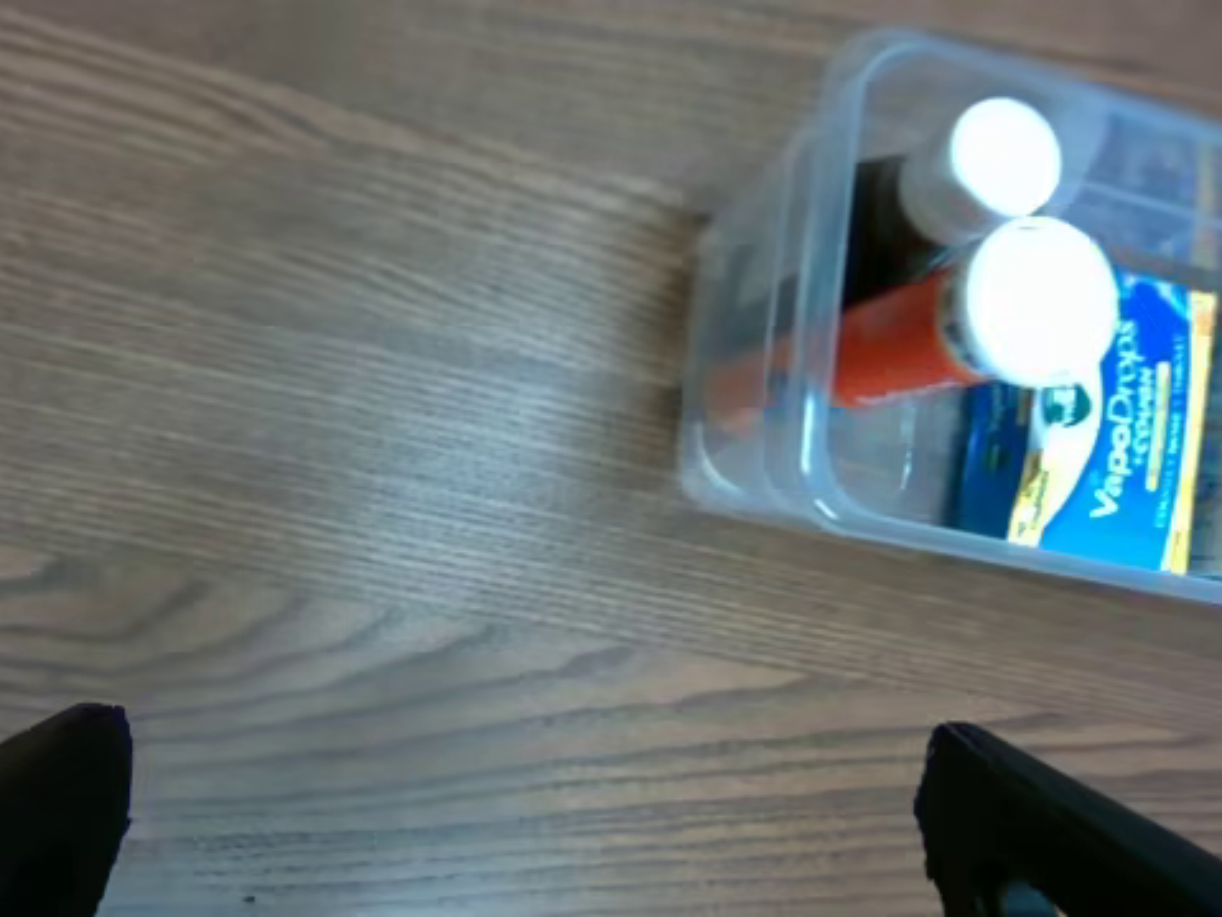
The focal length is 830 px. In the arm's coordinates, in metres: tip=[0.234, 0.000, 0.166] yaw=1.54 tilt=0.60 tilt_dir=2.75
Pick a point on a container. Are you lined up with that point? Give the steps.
Container: pixel (1200, 202)
Spot straight below the gripper: (388, 619)
Error right in the picture ~ 0.241 m
Error up in the picture ~ 0.133 m
Picture right, in the arm's axes = (cos(yaw), sin(yaw)) = (cos(1.54), sin(1.54)) = (0.031, 1.000)
Picture up, in the arm's axes = (-sin(yaw), cos(yaw)) = (-1.000, 0.031)
Move = error right * picture right + error up * picture up = 0.241 * (0.031, 1.000) + 0.133 * (-1.000, 0.031) = (-0.126, 0.245) m
Target = tip + move = (0.234, 0.000) + (-0.126, 0.245) = (0.108, 0.245) m
Length of the move = sqrt((-0.126)**2 + 0.245**2) = 0.276 m
Lined up (within 0.02 m)? 0.276 >= 0.02, so no
